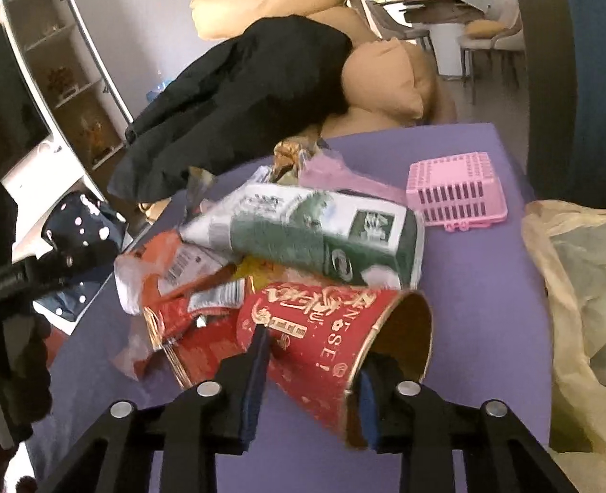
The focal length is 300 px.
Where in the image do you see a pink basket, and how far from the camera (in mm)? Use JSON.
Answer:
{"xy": [460, 191], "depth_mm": 187}

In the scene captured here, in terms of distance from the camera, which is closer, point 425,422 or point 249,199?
point 425,422

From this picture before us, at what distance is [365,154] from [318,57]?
0.368 m

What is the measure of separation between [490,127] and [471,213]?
0.197m

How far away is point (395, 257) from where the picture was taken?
15.9cm

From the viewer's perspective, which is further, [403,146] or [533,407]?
[403,146]

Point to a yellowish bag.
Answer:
(603, 321)

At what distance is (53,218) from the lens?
1250 millimetres

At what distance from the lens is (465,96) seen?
1757 mm

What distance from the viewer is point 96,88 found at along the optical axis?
133.7 centimetres

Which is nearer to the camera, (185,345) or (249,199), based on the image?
(185,345)

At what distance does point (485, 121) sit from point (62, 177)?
2493 mm

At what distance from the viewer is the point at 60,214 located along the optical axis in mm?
1285

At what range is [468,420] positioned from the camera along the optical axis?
62 millimetres

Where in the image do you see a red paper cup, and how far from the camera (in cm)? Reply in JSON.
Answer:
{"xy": [331, 345], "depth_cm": 9.8}

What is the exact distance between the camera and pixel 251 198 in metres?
0.223

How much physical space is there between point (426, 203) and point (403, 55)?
347 mm

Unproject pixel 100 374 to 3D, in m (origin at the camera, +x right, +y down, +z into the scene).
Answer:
(-0.215, 0.132, 0.237)

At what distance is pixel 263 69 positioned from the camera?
57.7 centimetres

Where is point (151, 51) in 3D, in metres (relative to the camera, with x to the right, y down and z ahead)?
(-1.136, -1.476, 1.644)
